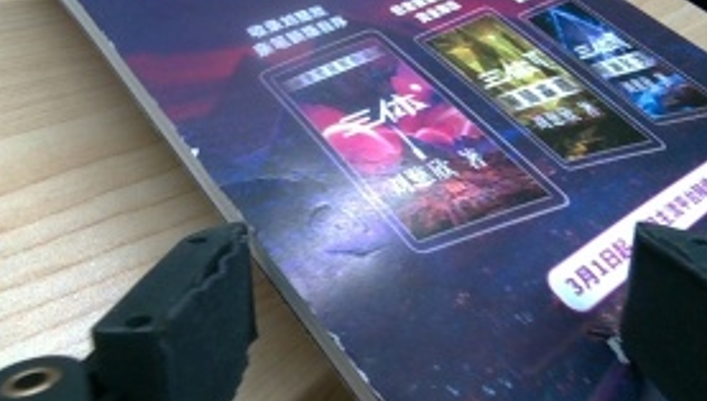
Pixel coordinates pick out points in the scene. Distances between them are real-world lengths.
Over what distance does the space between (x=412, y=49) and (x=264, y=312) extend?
0.082 metres

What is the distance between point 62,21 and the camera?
0.196 m

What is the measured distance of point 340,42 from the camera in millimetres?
151

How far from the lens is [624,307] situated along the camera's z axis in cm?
9.0

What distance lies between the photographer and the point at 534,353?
8.7cm

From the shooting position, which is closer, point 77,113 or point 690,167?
point 690,167

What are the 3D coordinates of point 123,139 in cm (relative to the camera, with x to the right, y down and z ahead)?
(-6.6, -1.8, 16.5)

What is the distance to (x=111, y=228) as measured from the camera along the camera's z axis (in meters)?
0.143

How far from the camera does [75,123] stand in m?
0.165

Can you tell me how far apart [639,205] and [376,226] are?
6.2 cm

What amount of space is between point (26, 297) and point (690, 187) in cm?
16.2

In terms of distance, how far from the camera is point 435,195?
109 millimetres

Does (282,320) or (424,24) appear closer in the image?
(282,320)

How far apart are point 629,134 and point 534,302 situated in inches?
3.09

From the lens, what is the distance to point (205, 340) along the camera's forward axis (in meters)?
0.073

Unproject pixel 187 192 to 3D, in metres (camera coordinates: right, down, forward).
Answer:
(-0.046, -0.002, 0.157)

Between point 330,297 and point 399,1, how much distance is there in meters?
0.116

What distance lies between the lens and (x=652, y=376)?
80mm

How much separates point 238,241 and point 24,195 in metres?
0.087

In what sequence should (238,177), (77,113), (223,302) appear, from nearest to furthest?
(223,302) < (238,177) < (77,113)

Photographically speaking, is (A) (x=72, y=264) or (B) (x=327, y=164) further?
(A) (x=72, y=264)

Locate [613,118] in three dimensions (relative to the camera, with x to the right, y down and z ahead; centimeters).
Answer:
(7.2, -2.3, 15.1)

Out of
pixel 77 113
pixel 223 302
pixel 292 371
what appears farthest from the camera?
pixel 77 113
